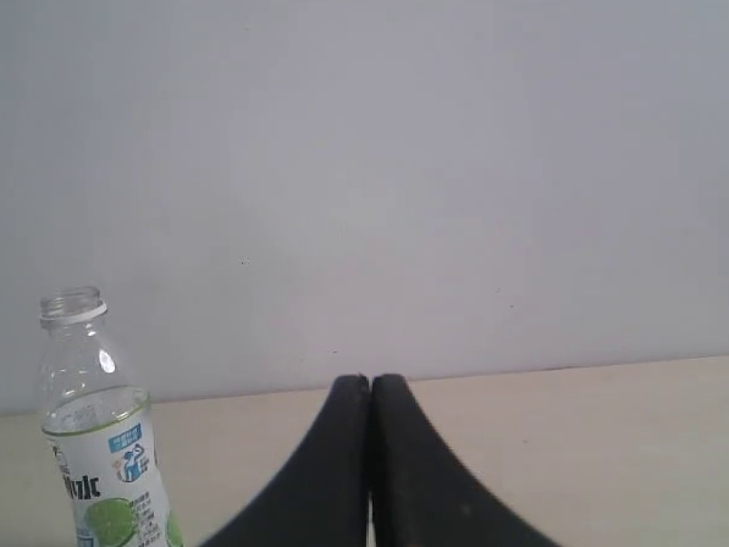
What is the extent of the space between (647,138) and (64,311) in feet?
1.762

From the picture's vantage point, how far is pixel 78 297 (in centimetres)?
40.5

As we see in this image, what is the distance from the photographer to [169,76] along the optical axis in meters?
0.593

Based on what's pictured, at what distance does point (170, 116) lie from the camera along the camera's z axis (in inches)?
23.93

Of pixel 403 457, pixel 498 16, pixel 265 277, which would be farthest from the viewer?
pixel 265 277

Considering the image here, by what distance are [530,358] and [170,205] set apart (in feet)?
1.421

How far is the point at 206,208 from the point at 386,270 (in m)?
0.204

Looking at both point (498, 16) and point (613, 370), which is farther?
point (613, 370)

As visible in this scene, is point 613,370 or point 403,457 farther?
point 613,370

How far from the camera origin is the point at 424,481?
0.076 metres

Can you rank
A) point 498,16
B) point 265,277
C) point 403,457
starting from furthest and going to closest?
point 265,277
point 498,16
point 403,457

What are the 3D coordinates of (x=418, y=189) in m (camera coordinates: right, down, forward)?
(0.056, -0.087, 0.623)

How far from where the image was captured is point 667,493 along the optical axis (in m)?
0.481

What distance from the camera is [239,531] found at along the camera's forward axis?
0.066 m

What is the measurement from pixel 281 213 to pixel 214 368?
0.691 ft

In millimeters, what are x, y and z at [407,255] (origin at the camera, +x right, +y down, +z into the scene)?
(46, -19, 651)

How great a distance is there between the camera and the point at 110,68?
0.593 m

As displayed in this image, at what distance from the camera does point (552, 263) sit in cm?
64.6

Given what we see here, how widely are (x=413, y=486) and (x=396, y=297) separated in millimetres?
596

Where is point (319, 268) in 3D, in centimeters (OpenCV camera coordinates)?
(-5.0, -0.6, 66.1)

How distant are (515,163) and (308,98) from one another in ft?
0.718

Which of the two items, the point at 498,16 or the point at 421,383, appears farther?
the point at 421,383

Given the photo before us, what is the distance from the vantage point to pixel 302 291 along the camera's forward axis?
2.208 feet
